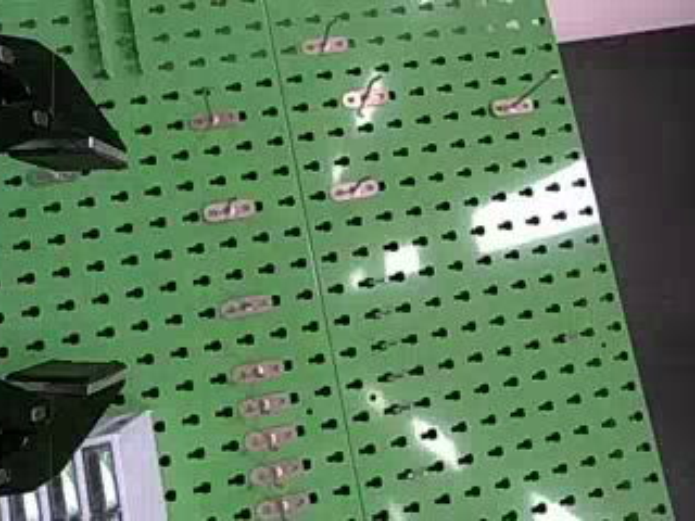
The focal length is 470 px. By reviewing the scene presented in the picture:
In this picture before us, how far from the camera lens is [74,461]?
506mm

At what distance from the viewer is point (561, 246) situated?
80.7cm

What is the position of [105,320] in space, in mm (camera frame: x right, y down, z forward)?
(-357, 88, 669)

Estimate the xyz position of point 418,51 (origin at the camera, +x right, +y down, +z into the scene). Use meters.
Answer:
(0.119, -0.356, 0.802)

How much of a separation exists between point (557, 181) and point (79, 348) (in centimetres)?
80.5

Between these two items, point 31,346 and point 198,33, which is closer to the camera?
point 31,346

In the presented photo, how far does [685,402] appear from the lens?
0.875 metres

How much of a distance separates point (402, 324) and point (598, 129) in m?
0.537

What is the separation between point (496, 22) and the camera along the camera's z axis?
2.731ft

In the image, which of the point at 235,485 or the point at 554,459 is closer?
the point at 235,485

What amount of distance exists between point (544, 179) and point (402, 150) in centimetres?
24.4

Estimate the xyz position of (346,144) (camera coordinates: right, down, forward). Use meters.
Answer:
(-0.003, -0.188, 0.761)

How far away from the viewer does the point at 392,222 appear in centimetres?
75.7

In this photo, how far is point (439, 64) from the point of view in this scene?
2.704 ft

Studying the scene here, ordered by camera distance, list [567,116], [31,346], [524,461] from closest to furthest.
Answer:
1. [31,346]
2. [524,461]
3. [567,116]

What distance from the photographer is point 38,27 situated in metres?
0.706

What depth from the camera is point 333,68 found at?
77.4 cm

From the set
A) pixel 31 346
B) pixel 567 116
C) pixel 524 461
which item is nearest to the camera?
pixel 31 346

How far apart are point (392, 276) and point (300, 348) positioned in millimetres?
189

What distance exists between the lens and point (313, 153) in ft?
2.463

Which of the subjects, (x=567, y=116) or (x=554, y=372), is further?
(x=567, y=116)

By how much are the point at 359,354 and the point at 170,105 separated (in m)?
0.490

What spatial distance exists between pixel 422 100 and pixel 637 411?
624mm
